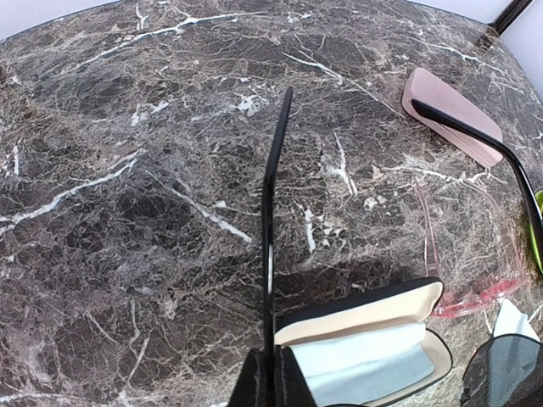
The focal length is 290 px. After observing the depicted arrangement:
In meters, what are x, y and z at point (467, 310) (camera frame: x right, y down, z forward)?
(0.226, 0.118, 0.255)

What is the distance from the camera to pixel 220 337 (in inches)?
8.66

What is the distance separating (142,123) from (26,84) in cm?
19.6

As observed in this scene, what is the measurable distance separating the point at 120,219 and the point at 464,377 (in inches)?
15.54

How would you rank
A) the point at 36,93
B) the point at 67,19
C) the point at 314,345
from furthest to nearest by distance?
the point at 67,19 > the point at 36,93 > the point at 314,345

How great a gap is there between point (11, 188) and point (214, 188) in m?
0.22

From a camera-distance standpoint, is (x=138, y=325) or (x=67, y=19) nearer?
(x=138, y=325)

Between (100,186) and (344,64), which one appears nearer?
(100,186)

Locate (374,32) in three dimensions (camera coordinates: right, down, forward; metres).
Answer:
(0.168, -0.262, 0.369)

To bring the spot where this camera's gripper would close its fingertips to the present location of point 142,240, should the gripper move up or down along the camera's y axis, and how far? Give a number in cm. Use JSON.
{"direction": "up", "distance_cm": 2.3}

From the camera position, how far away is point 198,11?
331 mm

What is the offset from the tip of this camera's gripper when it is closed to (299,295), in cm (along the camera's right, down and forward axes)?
(2.7, 2.4, 14.7)

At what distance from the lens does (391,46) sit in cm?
36.5

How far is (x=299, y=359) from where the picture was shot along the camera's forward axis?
20.6 cm

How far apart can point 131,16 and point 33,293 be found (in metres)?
0.36

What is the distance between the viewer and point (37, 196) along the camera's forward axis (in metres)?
0.23

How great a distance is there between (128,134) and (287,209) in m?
0.17

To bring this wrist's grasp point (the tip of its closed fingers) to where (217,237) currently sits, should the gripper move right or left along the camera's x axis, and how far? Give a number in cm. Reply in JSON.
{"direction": "left", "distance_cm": 4.2}

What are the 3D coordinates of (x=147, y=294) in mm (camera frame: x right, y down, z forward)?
(-98, 75, 222)

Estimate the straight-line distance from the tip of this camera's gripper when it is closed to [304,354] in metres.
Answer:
0.14

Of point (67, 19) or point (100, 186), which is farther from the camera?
point (67, 19)

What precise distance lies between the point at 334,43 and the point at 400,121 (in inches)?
5.43

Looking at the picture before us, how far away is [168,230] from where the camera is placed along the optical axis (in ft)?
0.79

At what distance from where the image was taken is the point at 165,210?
0.25m

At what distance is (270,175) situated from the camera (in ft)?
0.87

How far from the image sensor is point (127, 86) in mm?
280

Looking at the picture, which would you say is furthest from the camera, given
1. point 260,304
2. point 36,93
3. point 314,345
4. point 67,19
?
point 67,19
